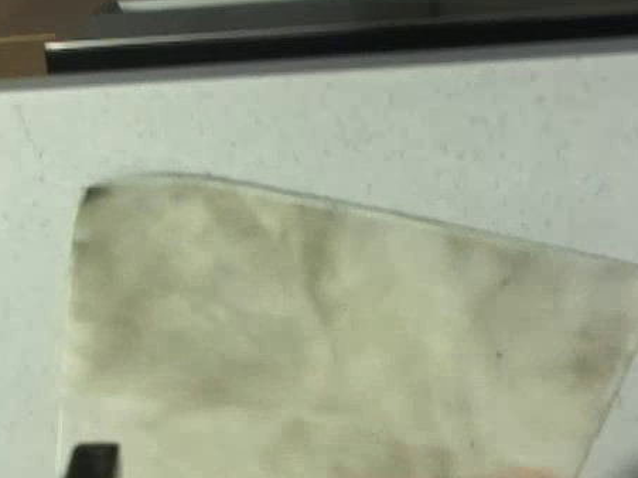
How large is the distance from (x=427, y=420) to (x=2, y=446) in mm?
244

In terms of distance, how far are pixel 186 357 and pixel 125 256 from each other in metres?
0.065

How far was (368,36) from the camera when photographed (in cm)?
53.4

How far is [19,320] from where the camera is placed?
54.5 centimetres

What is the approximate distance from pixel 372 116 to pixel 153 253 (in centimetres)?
12.9

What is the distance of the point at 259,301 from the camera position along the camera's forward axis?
21.06 inches

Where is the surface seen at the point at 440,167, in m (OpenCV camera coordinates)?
(0.056, -0.033, 0.506)

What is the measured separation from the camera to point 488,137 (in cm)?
49.8

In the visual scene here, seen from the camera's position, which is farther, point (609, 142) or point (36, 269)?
point (36, 269)

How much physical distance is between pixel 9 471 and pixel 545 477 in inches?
11.98

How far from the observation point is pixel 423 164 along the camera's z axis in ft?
1.659

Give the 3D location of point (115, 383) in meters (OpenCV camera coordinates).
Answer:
(-0.112, 0.079, 0.557)

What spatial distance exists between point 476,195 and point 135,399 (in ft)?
0.695

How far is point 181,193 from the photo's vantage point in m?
0.513

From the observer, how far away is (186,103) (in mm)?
498

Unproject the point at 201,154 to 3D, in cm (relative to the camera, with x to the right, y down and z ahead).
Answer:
(-5.8, -4.1, 50.7)

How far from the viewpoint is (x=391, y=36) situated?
21.00 inches

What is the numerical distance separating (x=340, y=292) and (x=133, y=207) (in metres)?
0.113

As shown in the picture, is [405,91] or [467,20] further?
[467,20]

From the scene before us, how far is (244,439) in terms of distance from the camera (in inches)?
22.43
